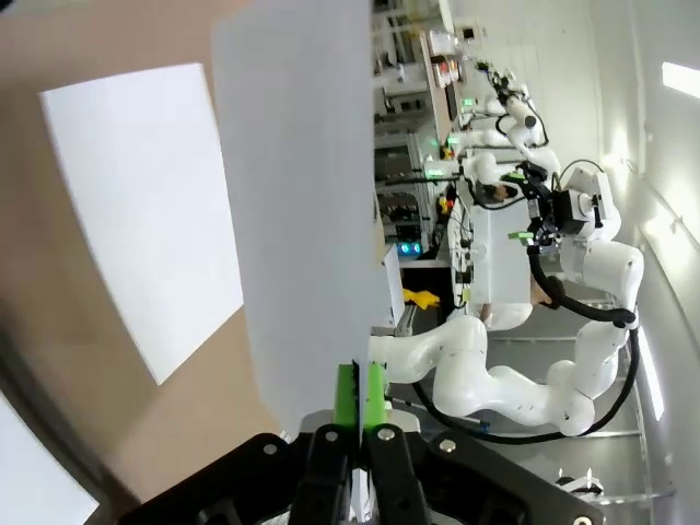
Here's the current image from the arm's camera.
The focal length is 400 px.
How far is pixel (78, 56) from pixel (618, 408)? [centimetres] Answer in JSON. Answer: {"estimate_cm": 109.5}
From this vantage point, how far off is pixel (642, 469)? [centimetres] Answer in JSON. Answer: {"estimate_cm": 238.2}
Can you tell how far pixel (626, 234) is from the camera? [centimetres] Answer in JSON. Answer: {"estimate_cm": 375.3}
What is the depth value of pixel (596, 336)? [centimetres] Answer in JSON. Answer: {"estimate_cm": 74.0}
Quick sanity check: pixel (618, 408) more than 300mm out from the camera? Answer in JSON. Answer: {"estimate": true}
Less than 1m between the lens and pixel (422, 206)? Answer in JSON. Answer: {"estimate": false}
